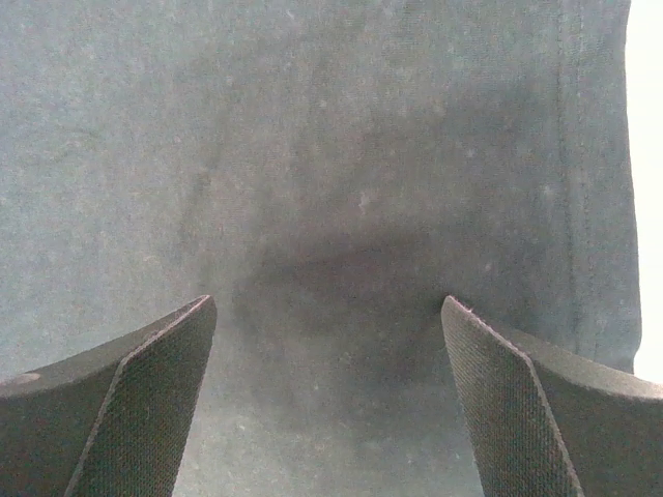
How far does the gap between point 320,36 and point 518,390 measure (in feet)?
0.404

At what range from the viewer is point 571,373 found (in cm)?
7.9

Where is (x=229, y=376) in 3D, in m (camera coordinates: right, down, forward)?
(-0.046, 0.055, 0.180)

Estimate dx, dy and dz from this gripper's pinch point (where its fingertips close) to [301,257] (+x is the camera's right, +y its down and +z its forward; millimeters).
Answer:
(-10, -17, 10)

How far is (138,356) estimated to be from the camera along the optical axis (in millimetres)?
91

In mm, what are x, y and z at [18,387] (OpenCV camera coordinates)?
(-53, 23, 68)

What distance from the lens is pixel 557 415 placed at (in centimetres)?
7.3

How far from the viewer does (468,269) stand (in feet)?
0.482

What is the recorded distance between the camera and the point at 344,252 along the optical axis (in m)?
0.155

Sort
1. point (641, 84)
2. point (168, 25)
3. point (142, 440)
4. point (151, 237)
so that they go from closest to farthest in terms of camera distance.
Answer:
1. point (142, 440)
2. point (641, 84)
3. point (168, 25)
4. point (151, 237)

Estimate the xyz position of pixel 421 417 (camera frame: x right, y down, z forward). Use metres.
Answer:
(0.037, 0.067, 0.166)

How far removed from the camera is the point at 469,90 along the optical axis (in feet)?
0.434

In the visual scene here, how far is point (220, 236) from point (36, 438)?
109 millimetres

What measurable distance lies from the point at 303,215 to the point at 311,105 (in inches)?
1.57

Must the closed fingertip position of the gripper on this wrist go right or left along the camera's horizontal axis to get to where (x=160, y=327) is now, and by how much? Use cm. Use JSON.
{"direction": "left", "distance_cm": 4.6}

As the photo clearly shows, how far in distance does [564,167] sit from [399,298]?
72mm

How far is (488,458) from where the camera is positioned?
0.106 metres

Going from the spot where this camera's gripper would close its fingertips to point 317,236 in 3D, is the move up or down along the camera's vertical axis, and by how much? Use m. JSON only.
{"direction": "up", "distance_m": 0.025}

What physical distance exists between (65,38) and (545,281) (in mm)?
202

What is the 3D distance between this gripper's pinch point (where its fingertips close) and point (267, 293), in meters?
0.030

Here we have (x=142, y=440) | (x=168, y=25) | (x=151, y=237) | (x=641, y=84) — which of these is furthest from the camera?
(x=151, y=237)

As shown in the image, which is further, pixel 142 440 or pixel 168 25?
pixel 168 25

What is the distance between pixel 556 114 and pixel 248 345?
0.144 metres

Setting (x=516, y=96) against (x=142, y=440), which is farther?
(x=516, y=96)

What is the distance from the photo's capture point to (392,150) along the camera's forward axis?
14.2 cm

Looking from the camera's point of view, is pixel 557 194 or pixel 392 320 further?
pixel 392 320

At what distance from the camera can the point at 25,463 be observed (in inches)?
2.38
